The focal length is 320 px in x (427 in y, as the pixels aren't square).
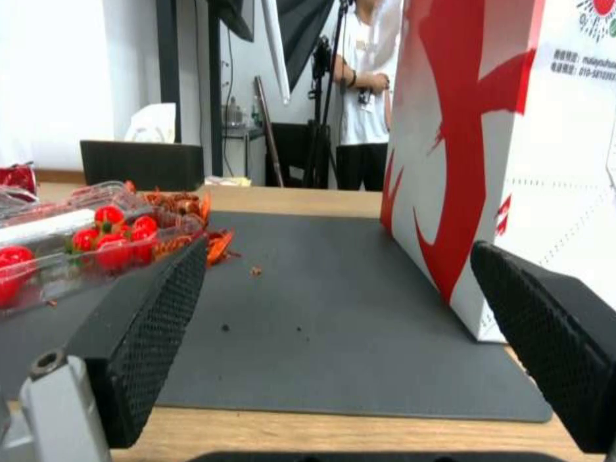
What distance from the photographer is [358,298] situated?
1.008 feet

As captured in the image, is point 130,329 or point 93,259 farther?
point 93,259

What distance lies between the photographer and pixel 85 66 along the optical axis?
720 millimetres

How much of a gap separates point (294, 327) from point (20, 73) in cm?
86.8

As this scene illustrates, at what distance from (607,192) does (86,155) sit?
32.27 inches

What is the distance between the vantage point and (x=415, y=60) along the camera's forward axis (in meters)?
0.34

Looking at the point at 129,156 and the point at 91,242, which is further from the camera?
the point at 129,156

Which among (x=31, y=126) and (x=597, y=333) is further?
(x=31, y=126)

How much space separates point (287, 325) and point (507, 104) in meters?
0.20

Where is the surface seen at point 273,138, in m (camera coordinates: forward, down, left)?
(2.527, -0.540, 0.270)

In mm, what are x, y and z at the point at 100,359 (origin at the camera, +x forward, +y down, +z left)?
(67, 20, 43)

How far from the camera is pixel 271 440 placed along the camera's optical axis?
6.67 inches

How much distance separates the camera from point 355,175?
191.7cm

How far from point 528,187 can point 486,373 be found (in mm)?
102

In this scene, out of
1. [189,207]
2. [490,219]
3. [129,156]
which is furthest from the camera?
[129,156]

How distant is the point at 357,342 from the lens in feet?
0.81

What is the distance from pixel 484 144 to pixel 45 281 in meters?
0.37

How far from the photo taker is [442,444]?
17.0 centimetres

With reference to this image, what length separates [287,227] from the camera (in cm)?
50.3

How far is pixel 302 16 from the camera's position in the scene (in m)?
1.31

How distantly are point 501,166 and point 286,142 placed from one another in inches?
102.58

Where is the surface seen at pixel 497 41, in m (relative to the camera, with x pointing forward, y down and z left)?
(0.225, -0.101, -0.135)

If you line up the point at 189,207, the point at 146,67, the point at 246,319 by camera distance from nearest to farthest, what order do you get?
the point at 246,319
the point at 189,207
the point at 146,67
